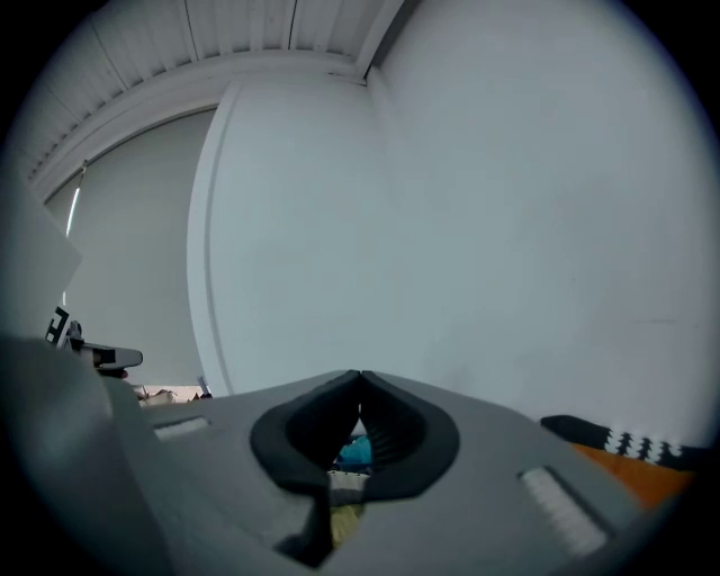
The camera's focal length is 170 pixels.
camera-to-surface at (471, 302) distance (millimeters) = 554
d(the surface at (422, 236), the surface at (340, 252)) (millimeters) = 383
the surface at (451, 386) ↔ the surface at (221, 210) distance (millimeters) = 1312
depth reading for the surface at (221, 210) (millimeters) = 590
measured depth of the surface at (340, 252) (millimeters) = 764
